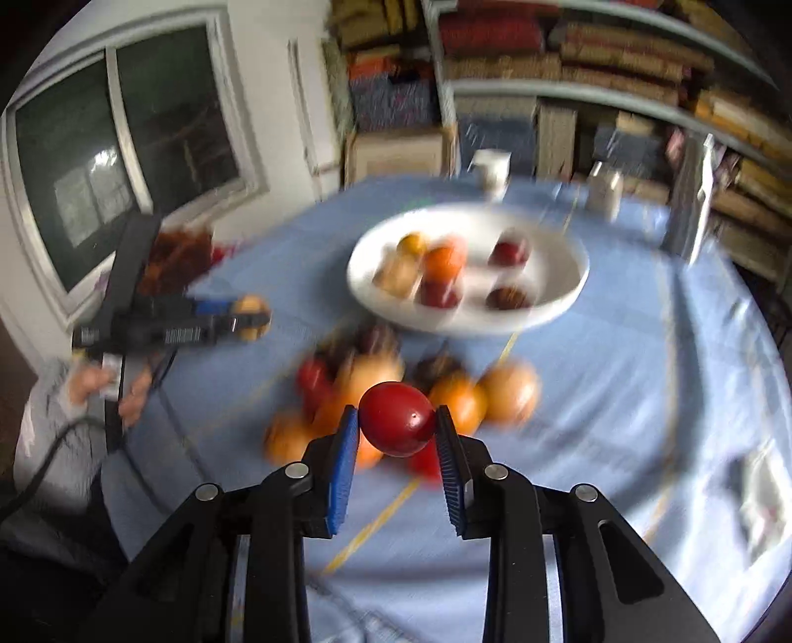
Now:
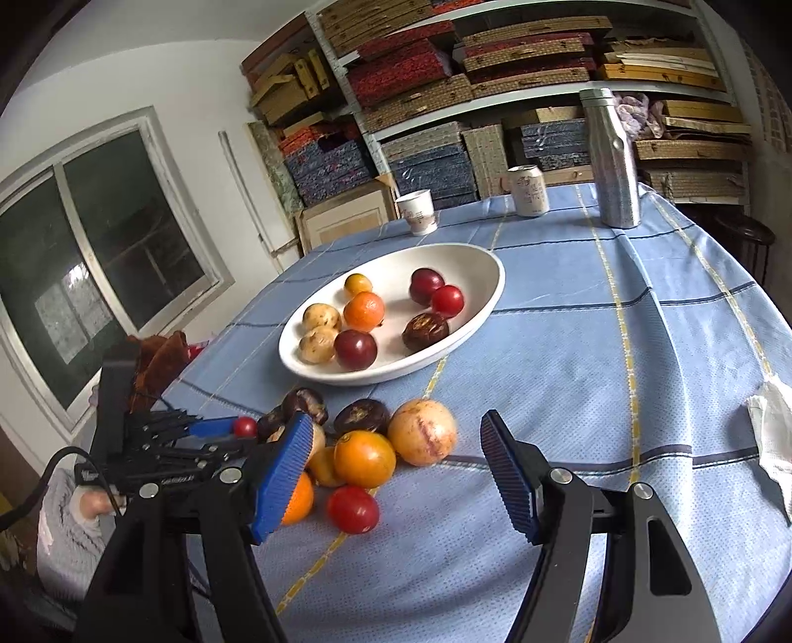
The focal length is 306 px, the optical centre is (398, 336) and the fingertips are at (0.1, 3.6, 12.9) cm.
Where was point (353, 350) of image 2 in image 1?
[441, 301]
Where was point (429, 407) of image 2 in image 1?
[523, 373]
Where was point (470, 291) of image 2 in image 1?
[547, 274]
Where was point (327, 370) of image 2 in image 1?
[400, 311]
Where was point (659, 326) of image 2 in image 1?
[701, 360]
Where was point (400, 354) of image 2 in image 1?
[480, 316]
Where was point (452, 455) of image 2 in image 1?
[530, 418]
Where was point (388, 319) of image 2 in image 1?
[466, 277]
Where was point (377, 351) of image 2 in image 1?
[457, 306]
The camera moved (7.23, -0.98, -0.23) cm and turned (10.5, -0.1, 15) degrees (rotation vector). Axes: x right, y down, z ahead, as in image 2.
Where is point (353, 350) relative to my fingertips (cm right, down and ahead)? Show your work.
Match in image 1: (441, 301)
Lens distortion: small
With the camera's turn undone = (441, 301) rotated by (-10.5, 0.1, -15) degrees = (438, 347)
Parallax in x = 438 − 353 = 85 px
Pixels from centre = 438 − 398 = 40 px
Depth = (focal length × move right − pixels from centre × move ahead) / parallax = (306 × 7.23 − 40 × (-0.23)) / 85 = (2212.38 − (-9.2)) / 85 = 2221.58 / 85 = 26.1 cm
Right of the camera = (x − centre x) × depth / focal length = (353 − 398) × 26.1 / 306 = -3.8 cm
Down from the camera = (y − centre y) × depth / focal length = (350 − 336) × 26.1 / 306 = 1.2 cm
From the fingertips = (right, down, depth) − fingertips = (-3.8, 1.2, 26.1) − (0.1, 3.6, 12.9) = (-3.9, -2.4, 13.2) cm
Is that point where the fingertips would close? no
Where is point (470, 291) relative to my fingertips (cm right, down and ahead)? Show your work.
Match in image 1: (547, 274)
Lens distortion: too large to triangulate
Depth ≈ 32.4 cm
Right of the camera ≈ 7.8 cm
Down from the camera ≈ -4.9 cm
From the fingertips = (right, down, depth) − fingertips = (7.8, -4.9, 32.4) − (0.1, 3.6, 12.9) = (7.7, -8.5, 19.5) cm
Is that point where the fingertips would close? no
